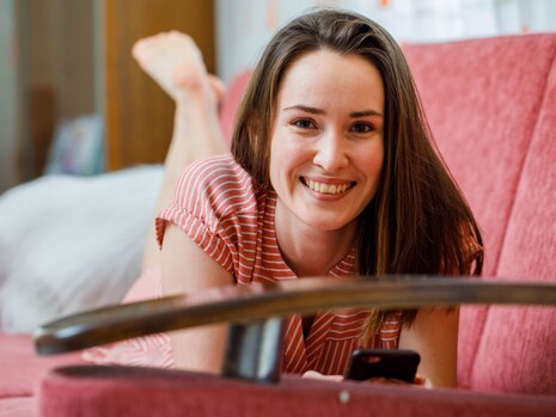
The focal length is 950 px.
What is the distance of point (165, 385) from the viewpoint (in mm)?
741

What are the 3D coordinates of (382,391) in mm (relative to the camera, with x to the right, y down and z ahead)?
(87, 153, 797)

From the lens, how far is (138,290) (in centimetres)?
151

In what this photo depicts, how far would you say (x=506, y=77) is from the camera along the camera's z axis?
4.70ft

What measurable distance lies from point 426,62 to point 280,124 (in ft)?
2.03

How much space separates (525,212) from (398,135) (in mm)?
392

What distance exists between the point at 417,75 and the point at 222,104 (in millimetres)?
597

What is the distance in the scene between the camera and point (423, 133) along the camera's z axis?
1.04 meters

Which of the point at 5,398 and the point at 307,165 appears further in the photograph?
the point at 5,398

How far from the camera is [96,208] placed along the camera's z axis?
6.22 ft

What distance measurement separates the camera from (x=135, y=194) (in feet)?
6.24

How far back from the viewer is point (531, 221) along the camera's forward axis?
1.30 m

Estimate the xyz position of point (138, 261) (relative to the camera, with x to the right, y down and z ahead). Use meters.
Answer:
(-0.27, 0.10, 1.79)

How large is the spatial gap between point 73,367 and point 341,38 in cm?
44

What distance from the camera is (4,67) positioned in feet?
12.2

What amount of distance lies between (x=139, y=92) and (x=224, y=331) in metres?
2.02

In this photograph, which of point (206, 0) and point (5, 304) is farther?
point (206, 0)

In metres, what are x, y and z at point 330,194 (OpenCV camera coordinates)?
(0.06, -0.02, 1.00)

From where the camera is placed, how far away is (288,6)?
98.4 inches

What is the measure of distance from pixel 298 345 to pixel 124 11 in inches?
78.7

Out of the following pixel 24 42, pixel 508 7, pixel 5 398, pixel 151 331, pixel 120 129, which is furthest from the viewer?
pixel 24 42

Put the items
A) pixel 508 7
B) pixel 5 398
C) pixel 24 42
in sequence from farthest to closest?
1. pixel 24 42
2. pixel 508 7
3. pixel 5 398

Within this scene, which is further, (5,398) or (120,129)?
(120,129)
